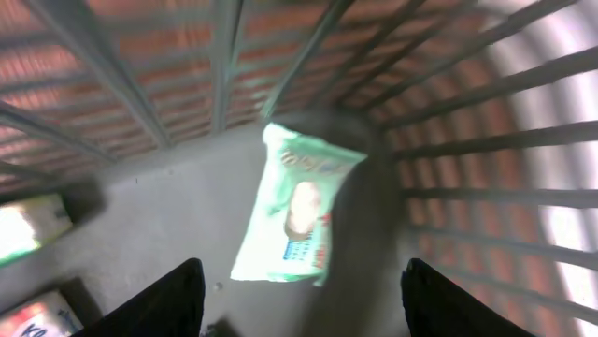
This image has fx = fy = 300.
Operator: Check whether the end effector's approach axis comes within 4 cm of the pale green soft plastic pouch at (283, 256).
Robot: No.
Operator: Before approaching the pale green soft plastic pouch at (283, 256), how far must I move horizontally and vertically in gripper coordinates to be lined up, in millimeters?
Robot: left by 13 and down by 93
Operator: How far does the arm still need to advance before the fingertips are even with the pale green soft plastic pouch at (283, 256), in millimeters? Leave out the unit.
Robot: 112
